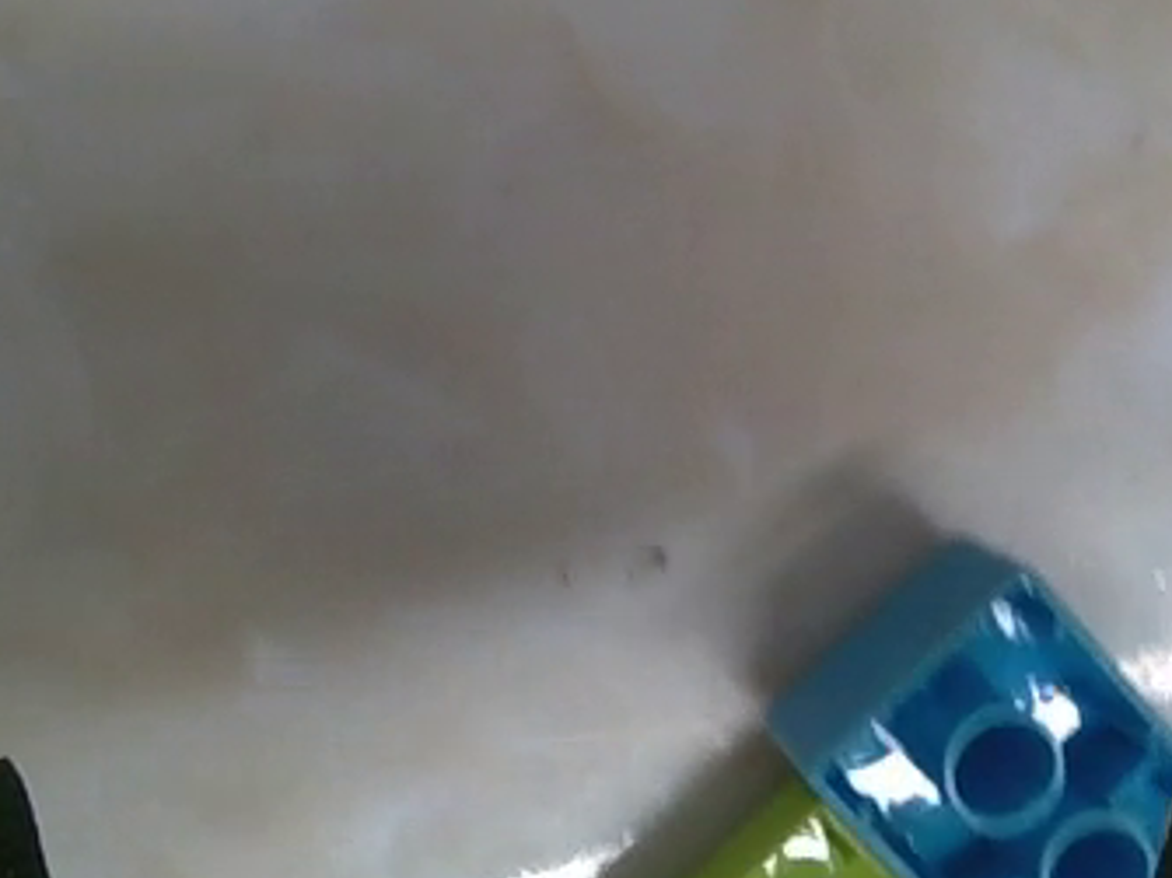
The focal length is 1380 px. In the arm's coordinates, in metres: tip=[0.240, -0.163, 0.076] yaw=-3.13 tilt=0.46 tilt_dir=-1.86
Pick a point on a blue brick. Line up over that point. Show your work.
Blue brick: pixel (1023, 792)
Spot straight below the gripper: (510, 625)
Gap right in the image: about 0.053 m
Gap up in the image: about -0.016 m
Image right, in the arm's axes = (cos(yaw), sin(yaw)) = (cos(-3.13), sin(-3.13)) = (-1.000, -0.012)
Image up, in the arm's axes = (-sin(yaw), cos(yaw)) = (0.012, -1.000)
Move = gap right * image right + gap up * image up = 0.053 * (-1.000, -0.012) + (-0.016) * (0.012, -1.000) = (-0.053, 0.015) m
New position = tip + move = (0.240, -0.163) + (-0.053, 0.015) = (0.187, -0.148) m
Length of the move = sqrt((-0.053)^2 + 0.015^2) = 0.055 m
Lined up before the move (within 0.02 m)? 0.055 >= 0.02, so no
